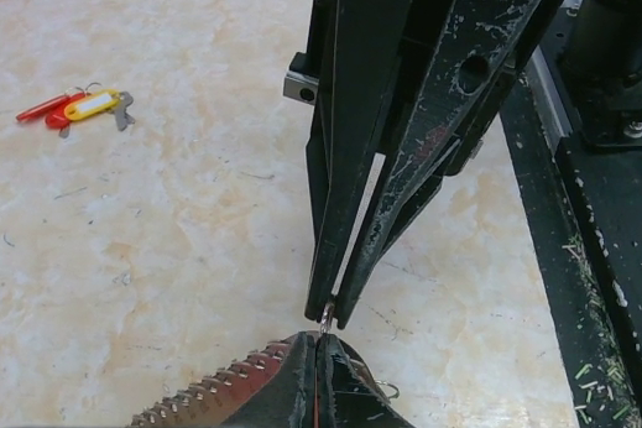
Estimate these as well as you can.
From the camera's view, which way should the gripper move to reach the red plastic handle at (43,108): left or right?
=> left
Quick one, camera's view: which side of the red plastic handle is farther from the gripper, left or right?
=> left
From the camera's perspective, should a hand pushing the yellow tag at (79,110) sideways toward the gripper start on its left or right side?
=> left
